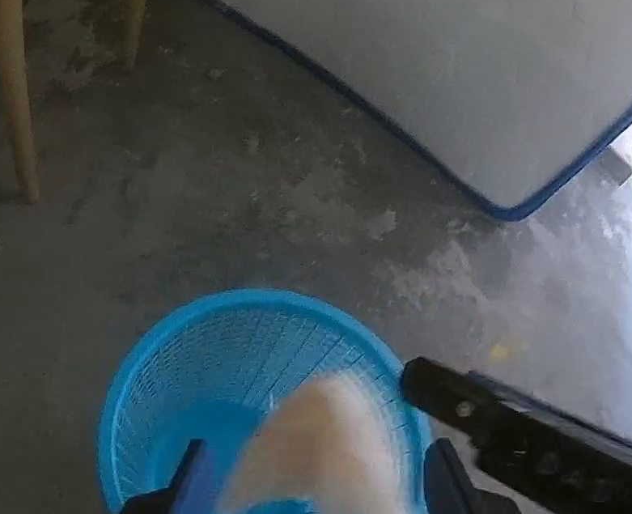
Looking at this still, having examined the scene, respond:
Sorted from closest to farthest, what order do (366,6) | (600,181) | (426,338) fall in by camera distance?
(426,338) → (366,6) → (600,181)

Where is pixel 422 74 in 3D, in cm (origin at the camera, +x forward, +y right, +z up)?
(82.3, 18.4, 32.6)

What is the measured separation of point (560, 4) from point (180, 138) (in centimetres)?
61.8

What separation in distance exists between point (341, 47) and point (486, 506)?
2.960 feet

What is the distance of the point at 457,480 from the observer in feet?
0.304

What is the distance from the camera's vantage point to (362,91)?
0.909 m

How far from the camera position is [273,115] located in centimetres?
82.6

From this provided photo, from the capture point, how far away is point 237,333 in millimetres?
403

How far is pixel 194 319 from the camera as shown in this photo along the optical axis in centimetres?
35.9

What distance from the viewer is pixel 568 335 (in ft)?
2.684

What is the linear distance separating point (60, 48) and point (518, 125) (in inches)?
31.81

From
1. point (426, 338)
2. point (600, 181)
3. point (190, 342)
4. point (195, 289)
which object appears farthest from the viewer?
point (600, 181)

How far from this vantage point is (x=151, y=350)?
0.328 meters

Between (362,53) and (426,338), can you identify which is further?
(362,53)

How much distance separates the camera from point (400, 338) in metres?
0.678

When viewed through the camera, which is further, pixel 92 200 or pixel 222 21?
pixel 222 21

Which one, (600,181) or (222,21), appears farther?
(600,181)

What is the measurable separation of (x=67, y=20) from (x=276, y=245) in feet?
2.082

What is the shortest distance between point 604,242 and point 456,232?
0.482 m

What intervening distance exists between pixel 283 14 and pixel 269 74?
0.430 ft

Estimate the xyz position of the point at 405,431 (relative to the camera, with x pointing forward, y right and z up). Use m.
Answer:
(0.380, 0.073, -0.139)

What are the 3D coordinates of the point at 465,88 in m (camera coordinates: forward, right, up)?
(0.795, 0.253, 0.295)

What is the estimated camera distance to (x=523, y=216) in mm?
877
